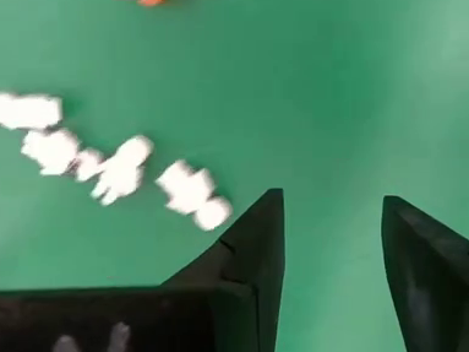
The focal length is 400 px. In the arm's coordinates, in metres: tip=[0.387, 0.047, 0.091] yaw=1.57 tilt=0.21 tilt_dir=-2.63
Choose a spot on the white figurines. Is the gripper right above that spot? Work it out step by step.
White figurines: pixel (110, 162)
Spot straight below the gripper: (335, 154)
Offset right in the picture ≈ -0.111 m
Offset up in the picture ≈ -0.006 m
Picture right, in the arm's axes = (cos(yaw), sin(yaw)) = (cos(1.57), sin(1.57)) = (0.001, 1.000)
Picture up, in the arm's axes = (-sin(yaw), cos(yaw)) = (-1.000, 0.001)
Move = offset right × picture right + offset up × picture up = -0.111 × (0.001, 1.000) + (-0.006) × (-1.000, 0.001) = (0.006, -0.111) m
Target = tip + move = (0.387, 0.047) + (0.006, -0.111) = (0.393, -0.064) m
Length of the move = √(0.006² + (-0.111)²) = 0.111 m
Lined up (within 0.02 m)? 0.111 ≥ 0.02, so no
